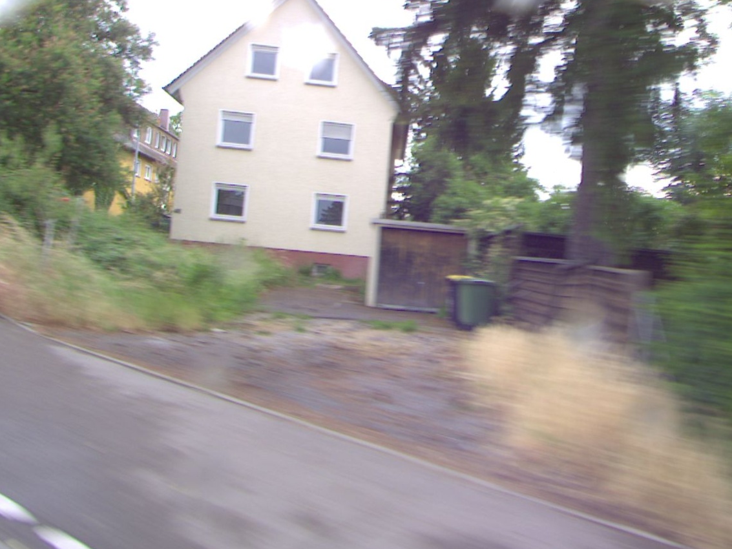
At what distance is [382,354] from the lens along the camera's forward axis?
968 cm

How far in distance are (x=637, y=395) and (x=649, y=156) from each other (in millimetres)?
3635

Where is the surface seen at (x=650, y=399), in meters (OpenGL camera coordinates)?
(2.32, -0.99, -5.00)

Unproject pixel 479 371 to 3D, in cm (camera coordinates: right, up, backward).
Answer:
(123, -102, -685)

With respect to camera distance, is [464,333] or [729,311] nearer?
[729,311]

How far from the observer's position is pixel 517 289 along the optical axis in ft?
41.2

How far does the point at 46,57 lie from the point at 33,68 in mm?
575

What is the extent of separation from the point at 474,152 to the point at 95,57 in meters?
13.6

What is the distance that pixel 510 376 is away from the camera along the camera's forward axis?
20.1ft

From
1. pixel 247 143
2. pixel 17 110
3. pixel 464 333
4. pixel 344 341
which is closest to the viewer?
pixel 344 341

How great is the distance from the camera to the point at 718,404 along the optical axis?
13.8ft

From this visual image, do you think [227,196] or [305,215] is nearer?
[305,215]

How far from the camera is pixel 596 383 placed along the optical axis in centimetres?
492

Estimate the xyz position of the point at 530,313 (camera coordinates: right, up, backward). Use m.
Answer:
(3.09, -0.71, -11.73)

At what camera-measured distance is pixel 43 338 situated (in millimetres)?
7610

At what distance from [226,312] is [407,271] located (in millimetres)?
5987

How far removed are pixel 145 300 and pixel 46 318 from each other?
5.93 feet

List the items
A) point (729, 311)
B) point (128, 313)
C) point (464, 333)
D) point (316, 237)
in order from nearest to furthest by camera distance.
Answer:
point (729, 311) < point (128, 313) < point (464, 333) < point (316, 237)

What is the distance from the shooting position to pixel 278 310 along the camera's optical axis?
1420cm

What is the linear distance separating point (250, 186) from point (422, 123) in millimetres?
8115

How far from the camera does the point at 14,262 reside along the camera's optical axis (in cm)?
940

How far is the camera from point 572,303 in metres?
9.30

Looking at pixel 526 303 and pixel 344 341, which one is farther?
pixel 526 303
